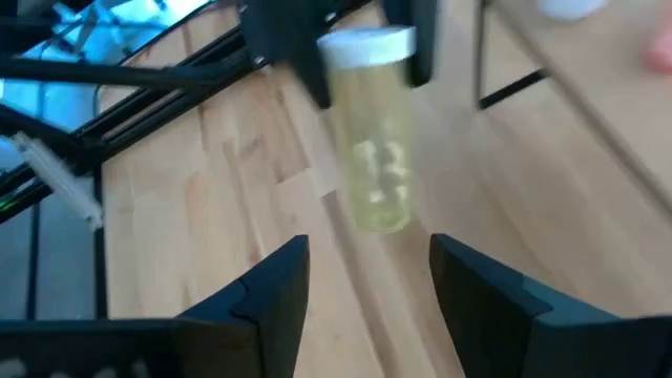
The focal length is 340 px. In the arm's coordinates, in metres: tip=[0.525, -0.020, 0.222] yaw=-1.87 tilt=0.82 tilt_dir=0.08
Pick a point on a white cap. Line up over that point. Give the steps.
White cap: pixel (379, 48)
Spot straight below the gripper: (447, 298)
Error right in the picture ≈ 0.015 m (as if seen from straight overhead; perspective puts the point's pixel left of the landing spot)
Error up in the picture ≈ 0.038 m
Picture right, in the arm's axes = (cos(yaw), sin(yaw)) = (cos(-1.87), sin(-1.87)) = (-0.295, -0.956)
Picture up, in the arm's axes = (-sin(yaw), cos(yaw)) = (0.956, -0.295)
Move = error right × picture right + error up × picture up = 0.015 × (-0.295, -0.956) + 0.038 × (0.956, -0.295) = (0.032, -0.026) m
Goal = tip + move = (0.525, -0.020) + (0.032, -0.026) = (0.557, -0.046) m
Distance to move = √(0.032² + (-0.026)²) = 0.041 m
Lined up already (within 0.02 m)? 0.041 ≥ 0.02, so no
